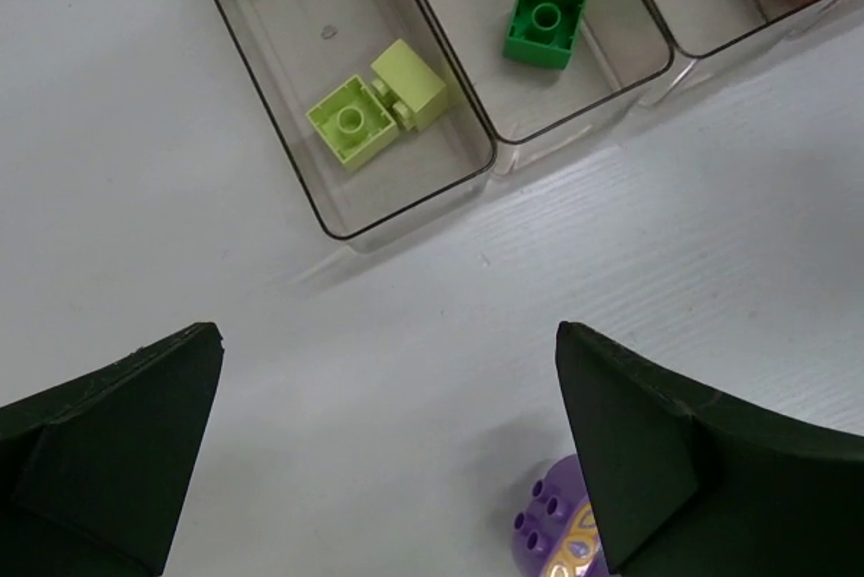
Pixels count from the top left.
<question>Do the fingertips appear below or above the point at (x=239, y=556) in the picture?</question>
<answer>In the picture, the fingertips are above the point at (x=239, y=556).</answer>
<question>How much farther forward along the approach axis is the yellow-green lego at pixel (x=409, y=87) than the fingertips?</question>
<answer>Depth-wise, along the approach, the yellow-green lego at pixel (x=409, y=87) lies in front of the fingers by 5.7 in.</answer>
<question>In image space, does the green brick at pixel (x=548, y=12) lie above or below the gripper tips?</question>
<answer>In the frame, the green brick at pixel (x=548, y=12) is above the gripper tips.</answer>
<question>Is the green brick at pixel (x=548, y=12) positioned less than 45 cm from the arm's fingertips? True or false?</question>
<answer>true</answer>
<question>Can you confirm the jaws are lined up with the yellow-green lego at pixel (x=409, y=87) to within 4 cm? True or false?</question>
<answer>true</answer>
